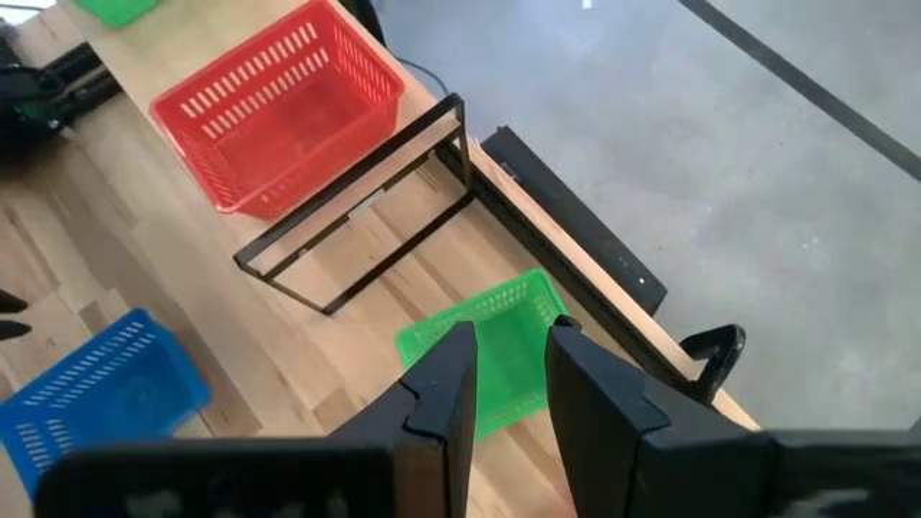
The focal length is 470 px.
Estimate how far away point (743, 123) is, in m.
1.529
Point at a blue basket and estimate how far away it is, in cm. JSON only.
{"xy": [123, 390], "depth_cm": 47.3}
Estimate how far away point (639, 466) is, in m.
0.061
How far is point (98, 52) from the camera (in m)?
0.421
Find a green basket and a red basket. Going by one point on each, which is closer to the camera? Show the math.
Green basket: pixel (513, 311), depth ~ 48.9 cm
Red basket: pixel (282, 112), depth ~ 39.4 cm
Comparison: 39.4 < 48.9
Closer to the camera: red basket
